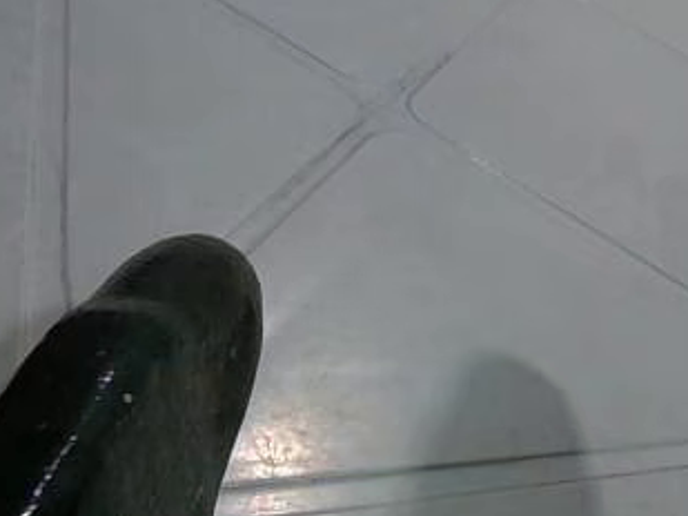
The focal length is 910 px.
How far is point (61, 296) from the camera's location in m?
0.142

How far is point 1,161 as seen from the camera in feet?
0.535

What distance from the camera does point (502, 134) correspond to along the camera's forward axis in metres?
0.207

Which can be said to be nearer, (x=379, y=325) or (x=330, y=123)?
(x=379, y=325)

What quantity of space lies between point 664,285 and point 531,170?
0.133 feet

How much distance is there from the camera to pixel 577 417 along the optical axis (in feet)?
0.477

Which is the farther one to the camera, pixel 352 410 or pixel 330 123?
pixel 330 123

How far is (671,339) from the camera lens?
0.541 feet

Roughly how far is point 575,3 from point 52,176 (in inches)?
7.18

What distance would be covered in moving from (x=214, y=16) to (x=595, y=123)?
9.7 centimetres

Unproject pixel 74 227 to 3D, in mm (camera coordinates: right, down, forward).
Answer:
(-43, -5, 154)

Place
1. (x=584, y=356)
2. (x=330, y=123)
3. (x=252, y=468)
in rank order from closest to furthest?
(x=252, y=468) < (x=584, y=356) < (x=330, y=123)

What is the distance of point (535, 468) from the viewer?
0.136 metres

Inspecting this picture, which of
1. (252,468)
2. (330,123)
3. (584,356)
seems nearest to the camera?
(252,468)

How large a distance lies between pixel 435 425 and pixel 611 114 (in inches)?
4.81

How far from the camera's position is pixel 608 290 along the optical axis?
0.564ft

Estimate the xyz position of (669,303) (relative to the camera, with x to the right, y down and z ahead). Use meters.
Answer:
(0.065, 0.009, 0.173)

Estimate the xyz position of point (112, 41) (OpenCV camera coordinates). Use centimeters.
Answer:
(-4.9, -4.7, 20.0)

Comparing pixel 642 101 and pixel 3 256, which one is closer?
pixel 3 256

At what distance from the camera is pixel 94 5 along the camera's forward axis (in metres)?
0.210

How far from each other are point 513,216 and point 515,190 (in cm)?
1.0

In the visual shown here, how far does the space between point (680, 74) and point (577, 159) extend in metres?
0.075

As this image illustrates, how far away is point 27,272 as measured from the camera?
0.145 meters
